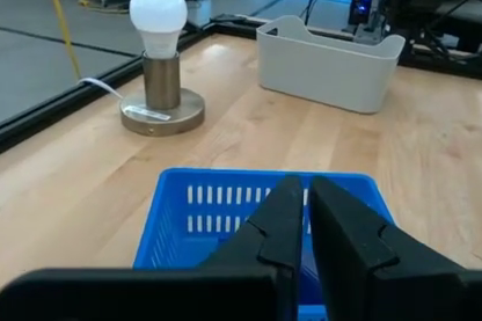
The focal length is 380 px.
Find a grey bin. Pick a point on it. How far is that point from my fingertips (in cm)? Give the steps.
Where the fingertips would meet: at (304, 187), depth ≈ 11.0 cm
Grey bin: at (329, 71), depth ≈ 49.5 cm
Forward = object depth - fingertip depth = 49.5 - 11.0 = 38.5 cm
Right of the fingertips ≈ 6.9 cm
Down from the fingertips ≈ -8.6 cm
Total distance = √(forward² + right² + down²) = √(38.5² + 6.9² + (-8.6)²) = 40.0 cm
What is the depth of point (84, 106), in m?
0.455
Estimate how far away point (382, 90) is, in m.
0.494
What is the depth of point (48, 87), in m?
2.285
